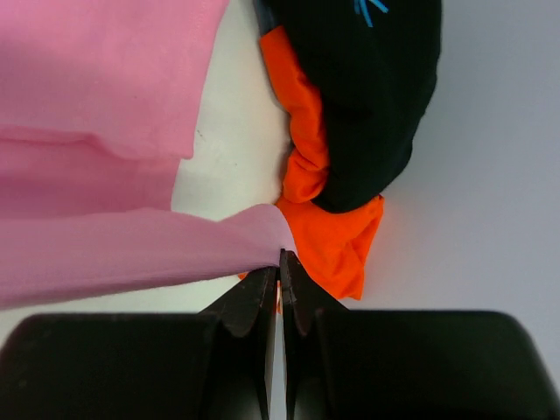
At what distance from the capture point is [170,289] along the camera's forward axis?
0.949 feet

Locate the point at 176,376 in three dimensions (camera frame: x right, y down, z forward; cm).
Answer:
(-1.0, 1.7, 3.4)

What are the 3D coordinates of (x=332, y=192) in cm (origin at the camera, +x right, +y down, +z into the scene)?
(5.1, -1.4, 31.8)

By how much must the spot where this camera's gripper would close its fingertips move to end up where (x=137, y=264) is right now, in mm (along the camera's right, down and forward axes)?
(-69, 7, 21)

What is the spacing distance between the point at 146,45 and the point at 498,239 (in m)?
0.36

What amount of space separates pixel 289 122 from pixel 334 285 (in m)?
0.19

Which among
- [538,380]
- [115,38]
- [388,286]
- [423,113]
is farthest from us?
[388,286]

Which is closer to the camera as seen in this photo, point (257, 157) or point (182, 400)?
point (182, 400)

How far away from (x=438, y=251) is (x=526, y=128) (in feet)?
0.50

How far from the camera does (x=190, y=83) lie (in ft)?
0.80

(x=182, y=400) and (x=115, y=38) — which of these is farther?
(x=115, y=38)

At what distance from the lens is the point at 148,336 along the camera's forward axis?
0.03m

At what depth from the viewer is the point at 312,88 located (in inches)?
10.90

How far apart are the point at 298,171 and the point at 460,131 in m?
0.20

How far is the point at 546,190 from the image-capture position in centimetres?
32.8

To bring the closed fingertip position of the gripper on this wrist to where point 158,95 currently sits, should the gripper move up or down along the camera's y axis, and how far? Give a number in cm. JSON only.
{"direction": "up", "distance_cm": 9.6}

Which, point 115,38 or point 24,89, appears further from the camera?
point 115,38

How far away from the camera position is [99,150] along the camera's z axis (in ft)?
0.70

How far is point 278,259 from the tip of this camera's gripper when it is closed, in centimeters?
1.6

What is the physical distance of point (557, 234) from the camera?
1.044ft

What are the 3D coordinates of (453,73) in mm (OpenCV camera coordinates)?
(205, -157, 396)

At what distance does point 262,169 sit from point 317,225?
7.6cm

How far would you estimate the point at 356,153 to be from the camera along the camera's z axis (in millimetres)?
275

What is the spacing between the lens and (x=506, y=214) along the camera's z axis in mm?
345

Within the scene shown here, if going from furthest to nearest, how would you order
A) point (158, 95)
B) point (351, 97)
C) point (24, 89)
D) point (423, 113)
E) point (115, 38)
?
point (423, 113)
point (351, 97)
point (158, 95)
point (115, 38)
point (24, 89)

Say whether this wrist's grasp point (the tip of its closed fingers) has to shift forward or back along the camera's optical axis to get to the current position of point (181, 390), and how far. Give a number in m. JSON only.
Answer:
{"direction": "back", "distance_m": 0.116}

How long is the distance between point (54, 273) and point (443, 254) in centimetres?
35.9
